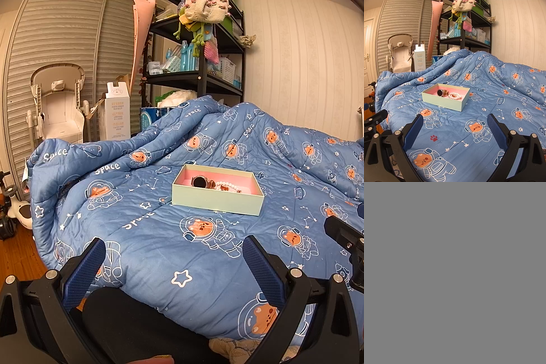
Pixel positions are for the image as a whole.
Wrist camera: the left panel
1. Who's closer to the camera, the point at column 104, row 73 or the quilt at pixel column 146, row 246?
the quilt at pixel column 146, row 246
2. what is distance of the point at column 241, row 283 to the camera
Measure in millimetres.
191 millimetres
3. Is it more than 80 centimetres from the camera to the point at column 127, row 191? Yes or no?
no
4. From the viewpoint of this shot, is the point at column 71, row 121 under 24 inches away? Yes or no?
no
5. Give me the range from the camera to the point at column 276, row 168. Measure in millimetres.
597 millimetres
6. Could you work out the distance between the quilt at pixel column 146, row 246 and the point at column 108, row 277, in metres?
0.084 metres
